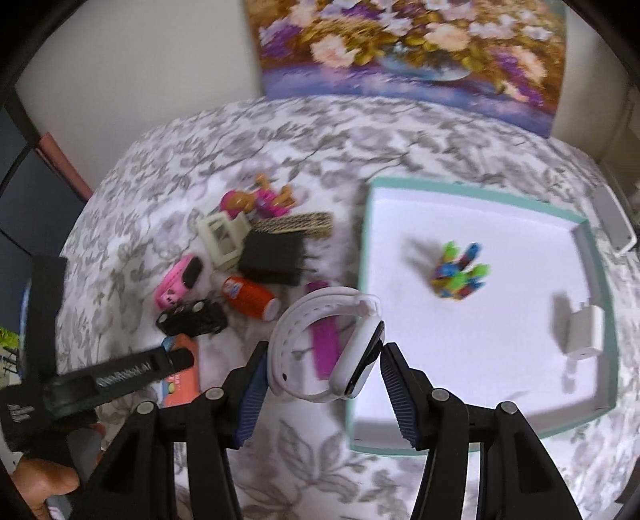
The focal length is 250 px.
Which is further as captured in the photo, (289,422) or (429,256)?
(429,256)

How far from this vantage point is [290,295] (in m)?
0.22

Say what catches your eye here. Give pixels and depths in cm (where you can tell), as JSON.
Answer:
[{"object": "black toy car", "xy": [192, 324], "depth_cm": 19.3}, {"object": "white smartwatch", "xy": [358, 357], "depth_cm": 10.2}, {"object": "black adapter", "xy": [274, 258], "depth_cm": 20.3}, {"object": "pink watch", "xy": [180, 280], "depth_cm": 19.9}, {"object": "orange glue bottle", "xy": [250, 298], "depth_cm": 19.8}, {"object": "white charger plug", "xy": [579, 329]}]

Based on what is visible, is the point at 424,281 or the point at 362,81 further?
the point at 362,81

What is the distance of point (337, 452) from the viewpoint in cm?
15.5

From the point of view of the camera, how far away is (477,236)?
209 millimetres

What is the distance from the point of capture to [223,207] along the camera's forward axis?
231 mm

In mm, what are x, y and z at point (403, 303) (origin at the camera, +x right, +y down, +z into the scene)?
(65, 18, 195)

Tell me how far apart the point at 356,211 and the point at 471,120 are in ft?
1.01

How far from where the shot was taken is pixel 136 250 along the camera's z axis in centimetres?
27.7

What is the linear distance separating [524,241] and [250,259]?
0.28m

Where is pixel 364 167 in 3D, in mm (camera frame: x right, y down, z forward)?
(47, -134, 263)

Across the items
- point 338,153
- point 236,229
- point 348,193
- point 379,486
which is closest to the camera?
point 379,486

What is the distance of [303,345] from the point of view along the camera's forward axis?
19.5cm

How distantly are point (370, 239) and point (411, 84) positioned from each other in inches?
13.48

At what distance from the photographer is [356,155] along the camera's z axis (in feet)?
0.92

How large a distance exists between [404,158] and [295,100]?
27.7 centimetres

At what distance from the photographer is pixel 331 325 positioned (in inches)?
7.54
